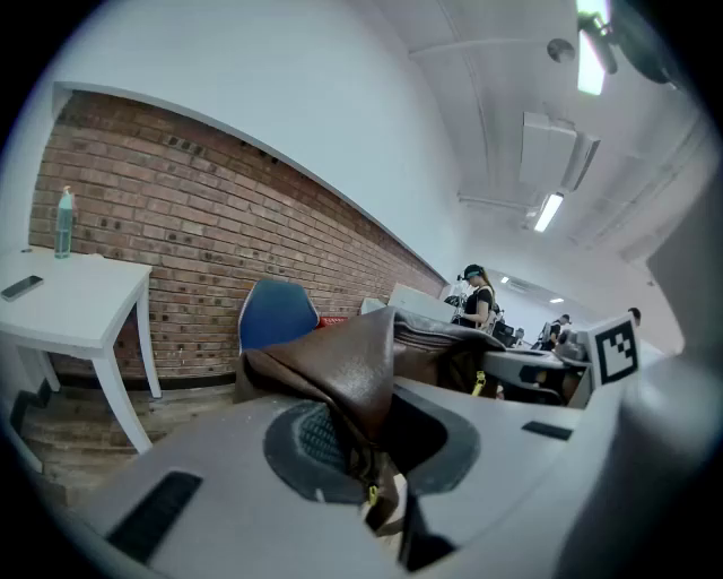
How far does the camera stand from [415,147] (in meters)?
1.307

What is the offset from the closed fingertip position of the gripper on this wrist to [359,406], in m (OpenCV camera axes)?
(-0.010, 0.008, -0.031)

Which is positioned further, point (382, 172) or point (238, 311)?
point (382, 172)

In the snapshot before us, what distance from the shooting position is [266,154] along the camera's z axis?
685 millimetres

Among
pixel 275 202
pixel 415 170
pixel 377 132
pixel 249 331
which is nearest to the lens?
pixel 249 331

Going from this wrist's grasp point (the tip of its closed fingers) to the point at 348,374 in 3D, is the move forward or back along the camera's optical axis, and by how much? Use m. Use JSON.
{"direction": "back", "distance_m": 0.021}

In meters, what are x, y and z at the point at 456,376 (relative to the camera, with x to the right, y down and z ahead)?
(0.104, 0.096, 0.164)

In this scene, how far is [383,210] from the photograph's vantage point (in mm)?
1304

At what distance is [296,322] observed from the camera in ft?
3.075

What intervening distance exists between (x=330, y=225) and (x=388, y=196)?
54.8 cm

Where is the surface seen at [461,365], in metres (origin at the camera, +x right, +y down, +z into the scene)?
(0.109, 0.085, 0.166)

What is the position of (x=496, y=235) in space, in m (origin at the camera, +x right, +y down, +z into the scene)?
(3.151, -1.273, 3.337)

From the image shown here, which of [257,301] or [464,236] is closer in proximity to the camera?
[257,301]

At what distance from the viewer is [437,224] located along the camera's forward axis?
2.199 meters

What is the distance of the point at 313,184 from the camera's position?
95.1 cm

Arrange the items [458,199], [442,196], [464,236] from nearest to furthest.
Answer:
[442,196]
[458,199]
[464,236]

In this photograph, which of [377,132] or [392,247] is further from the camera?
[392,247]

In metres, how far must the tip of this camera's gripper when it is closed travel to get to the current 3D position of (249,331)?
0.863

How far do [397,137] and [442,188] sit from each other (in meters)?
1.187

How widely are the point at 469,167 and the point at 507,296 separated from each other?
151.25 inches

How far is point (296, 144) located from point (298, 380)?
100.3 cm

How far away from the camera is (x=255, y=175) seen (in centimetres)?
70.1

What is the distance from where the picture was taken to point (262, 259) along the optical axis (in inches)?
35.23

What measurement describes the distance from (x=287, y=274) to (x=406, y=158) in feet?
4.577

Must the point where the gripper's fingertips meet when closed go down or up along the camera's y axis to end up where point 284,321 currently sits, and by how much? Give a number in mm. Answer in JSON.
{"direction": "down", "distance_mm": 124}

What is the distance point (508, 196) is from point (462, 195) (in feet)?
2.589

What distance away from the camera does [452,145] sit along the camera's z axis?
1.837 m
